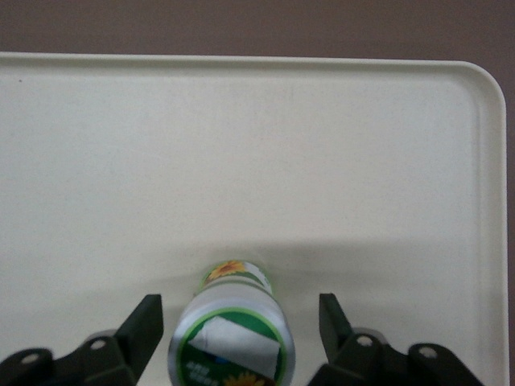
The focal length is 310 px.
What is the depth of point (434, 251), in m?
0.225
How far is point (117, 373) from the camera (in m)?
0.079
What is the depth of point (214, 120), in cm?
21.7
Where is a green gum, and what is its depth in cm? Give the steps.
Position in the image: (232, 330)
Edges: (178, 322), (286, 322)
Span in the image = 286 - 178 = 108 px
True span ≈ 4.7 cm
Distance = focal length * true span / span in the image = 310 * 4.7 / 108 = 13.5 cm
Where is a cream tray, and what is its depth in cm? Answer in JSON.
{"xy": [241, 161], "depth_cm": 21.8}
